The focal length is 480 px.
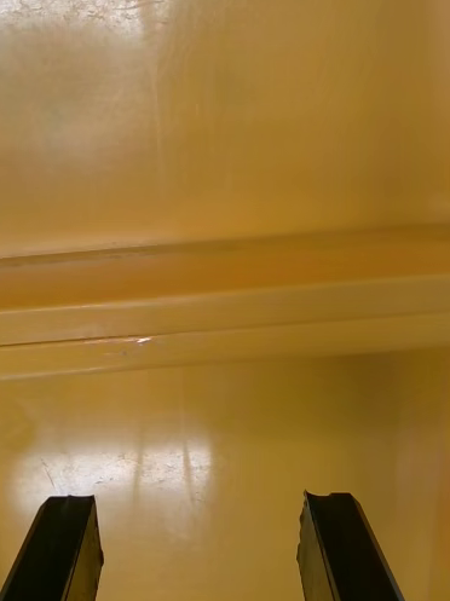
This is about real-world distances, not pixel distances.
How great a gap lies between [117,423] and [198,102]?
17.7 cm

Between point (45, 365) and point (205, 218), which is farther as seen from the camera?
point (205, 218)

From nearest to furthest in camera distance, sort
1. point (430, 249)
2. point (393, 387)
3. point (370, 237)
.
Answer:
point (430, 249), point (370, 237), point (393, 387)

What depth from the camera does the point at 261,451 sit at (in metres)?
0.279

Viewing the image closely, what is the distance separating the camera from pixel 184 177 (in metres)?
0.226

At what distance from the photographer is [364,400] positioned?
0.269 metres

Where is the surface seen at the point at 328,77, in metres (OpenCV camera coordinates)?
(0.047, -0.101, 0.213)

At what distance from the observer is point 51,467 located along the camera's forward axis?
0.278 m

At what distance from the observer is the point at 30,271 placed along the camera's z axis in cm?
22.2

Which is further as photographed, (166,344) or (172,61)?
(172,61)

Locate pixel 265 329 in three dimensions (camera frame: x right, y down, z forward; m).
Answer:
(0.015, 0.011, 0.184)

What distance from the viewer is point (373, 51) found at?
21.0cm

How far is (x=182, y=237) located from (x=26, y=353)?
0.304 feet

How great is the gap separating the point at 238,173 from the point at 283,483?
18.2 cm

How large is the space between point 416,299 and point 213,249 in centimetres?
9.5

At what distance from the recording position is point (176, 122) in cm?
21.7

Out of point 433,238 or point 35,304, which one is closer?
point 35,304

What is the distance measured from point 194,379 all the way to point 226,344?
8.2 centimetres

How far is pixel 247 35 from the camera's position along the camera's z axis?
0.206m

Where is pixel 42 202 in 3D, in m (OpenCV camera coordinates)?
(-0.089, -0.048, 0.227)

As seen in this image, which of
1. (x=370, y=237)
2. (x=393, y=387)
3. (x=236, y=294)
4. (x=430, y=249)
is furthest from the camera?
(x=393, y=387)

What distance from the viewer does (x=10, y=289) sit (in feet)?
0.660

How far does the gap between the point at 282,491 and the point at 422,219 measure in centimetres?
17.5
